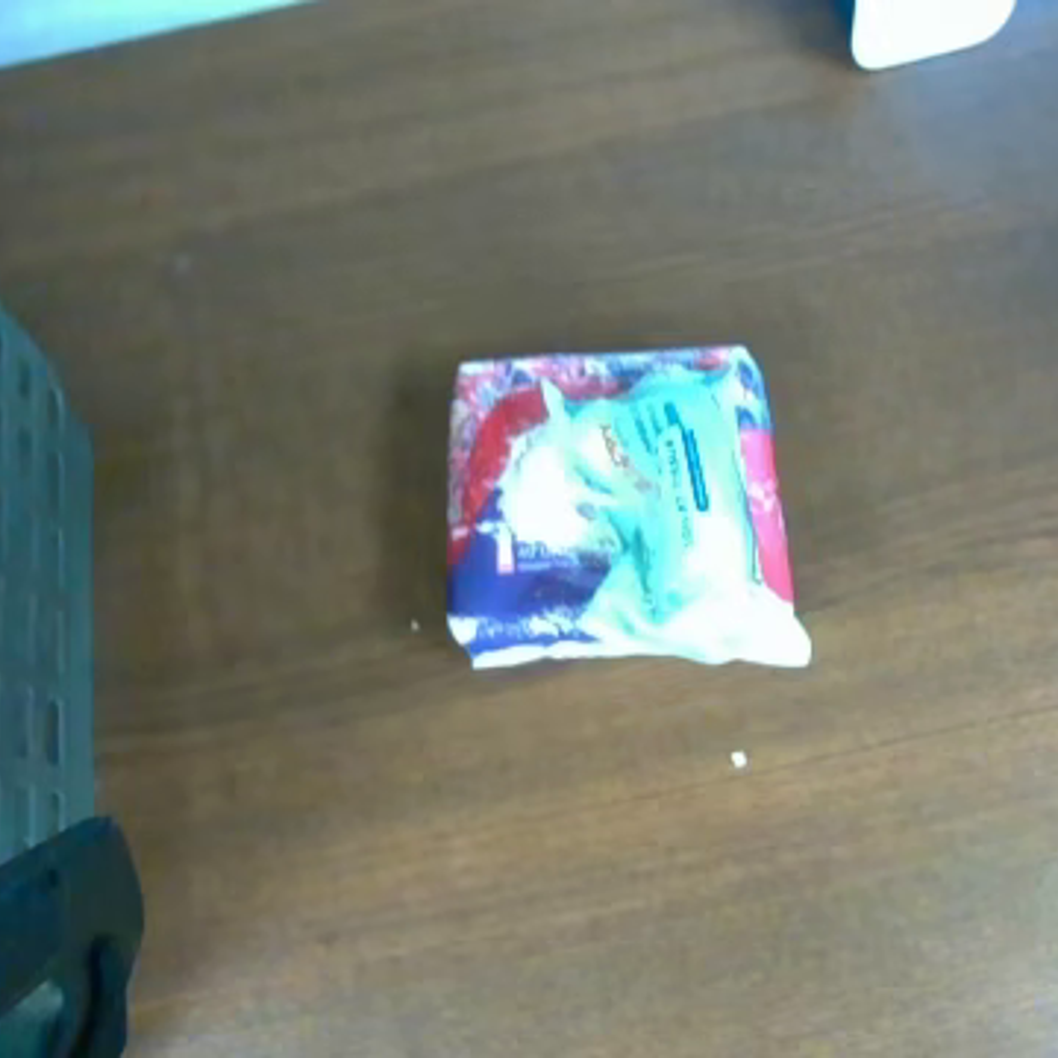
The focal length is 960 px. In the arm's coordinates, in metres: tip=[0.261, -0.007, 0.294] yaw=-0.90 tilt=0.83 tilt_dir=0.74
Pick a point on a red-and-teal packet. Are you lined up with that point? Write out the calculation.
Red-and-teal packet: at (618, 506)
Going straight down, the gripper lands at: (664, 894)
Offset right in the image ≈ -0.016 m
Offset up in the image ≈ 0.138 m
Image right, in the arm's axes = (cos(yaw), sin(yaw)) = (cos(-0.90), sin(-0.90)) = (0.622, -0.783)
Image up, in the arm's axes = (-sin(yaw), cos(yaw)) = (0.783, 0.622)
Move = offset right × image right + offset up × image up = -0.016 × (0.622, -0.783) + 0.138 × (0.783, 0.622) = (0.098, 0.098) m
Goal = tip + move = (0.261, -0.007) + (0.098, 0.098) = (0.359, 0.091) m
Distance to move = √(0.098² + 0.098²) = 0.139 m
Lined up (within 0.02 m)? 0.139 ≥ 0.02, so no
